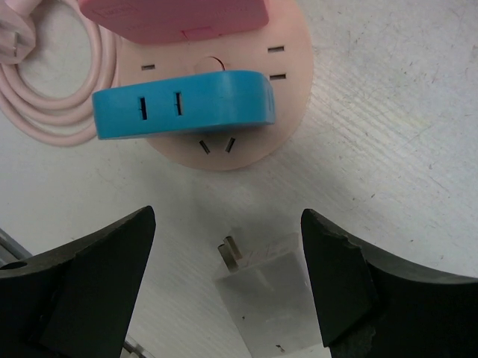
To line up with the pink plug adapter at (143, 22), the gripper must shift left.
